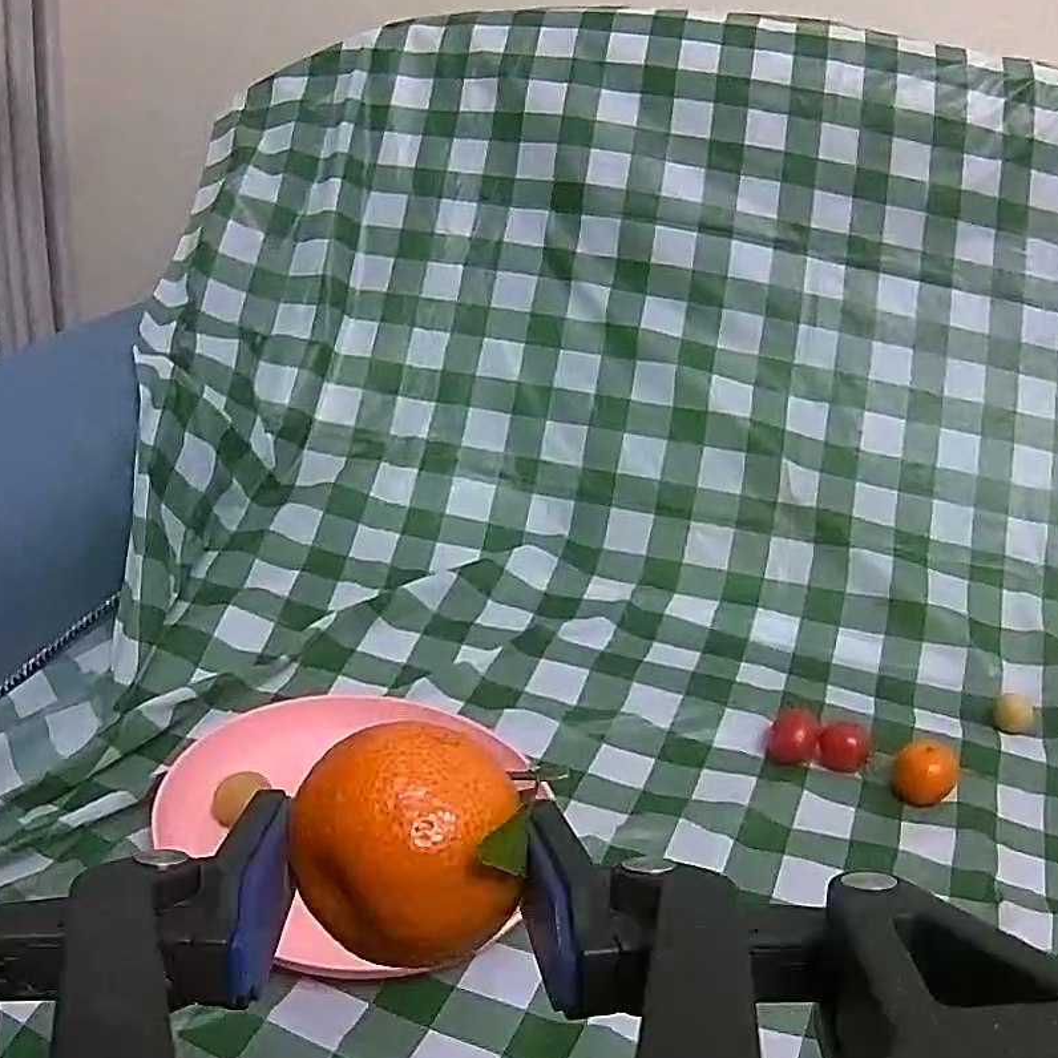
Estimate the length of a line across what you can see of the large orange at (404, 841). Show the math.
Physical size: about 3.4 cm
Edges: (404, 722), (404, 966)
Size in pixels = 966 - 722 = 244 px
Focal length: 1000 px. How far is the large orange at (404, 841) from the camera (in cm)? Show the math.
Distance from the camera = focal length * physical size / size in pixels = 1000 * 3.4 / 244 = 13.9 cm
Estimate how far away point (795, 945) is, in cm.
9.2
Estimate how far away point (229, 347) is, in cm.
74.6
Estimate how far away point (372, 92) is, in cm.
80.4
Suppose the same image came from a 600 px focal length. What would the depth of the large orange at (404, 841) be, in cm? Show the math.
Distance from the camera = focal length * physical size / size in pixels = 600 * 3.4 / 244 = 8.4 cm
